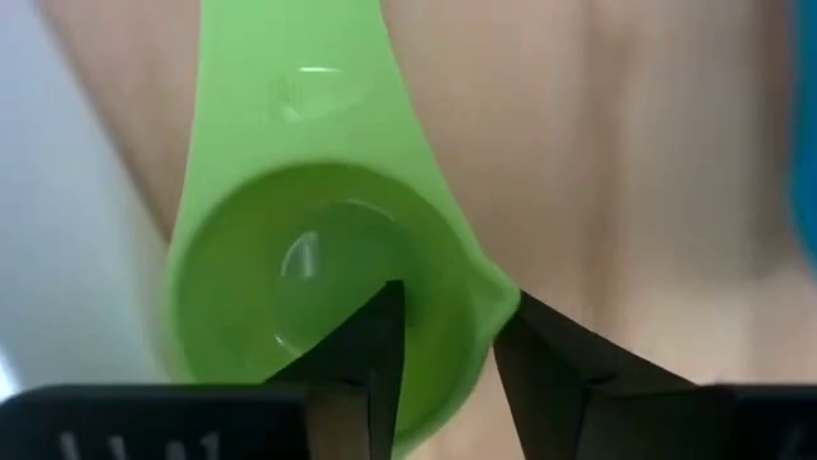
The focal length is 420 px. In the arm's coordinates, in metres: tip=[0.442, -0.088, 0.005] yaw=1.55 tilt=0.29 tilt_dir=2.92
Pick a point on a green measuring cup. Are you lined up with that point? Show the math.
Green measuring cup: at (319, 211)
Going straight down, the gripper lands at: (450, 306)
Offset right in the image ≈ -0.034 m
Offset up in the image ≈ 0.025 m
Image right, in the arm's axes = (cos(yaw), sin(yaw)) = (cos(1.55), sin(1.55)) = (0.021, 1.000)
Image up, in the arm's axes = (-sin(yaw), cos(yaw)) = (-1.000, 0.021)
Move = offset right · image right + offset up · image up = -0.034 · (0.021, 1.000) + 0.025 · (-1.000, 0.021) = (-0.026, -0.033) m
New position = tip + move = (0.442, -0.088) + (-0.026, -0.033) = (0.416, -0.121) m
Length of the move = √((-0.026)² + (-0.033)²) = 0.042 m
Lined up (within 0.02 m)? 0.042 ≥ 0.02, so no
